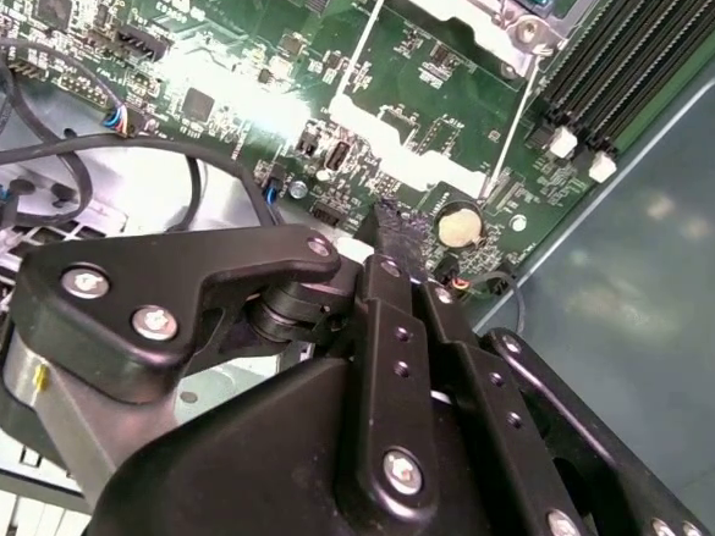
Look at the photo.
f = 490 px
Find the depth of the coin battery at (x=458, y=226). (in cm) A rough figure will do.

22 centimeters

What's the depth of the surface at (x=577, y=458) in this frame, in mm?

99 millimeters

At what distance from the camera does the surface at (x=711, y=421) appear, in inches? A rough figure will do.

5 inches

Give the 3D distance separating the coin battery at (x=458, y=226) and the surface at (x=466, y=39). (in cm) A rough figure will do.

8 centimeters

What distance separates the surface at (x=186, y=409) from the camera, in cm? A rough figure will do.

17 centimeters

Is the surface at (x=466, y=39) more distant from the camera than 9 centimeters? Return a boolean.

true

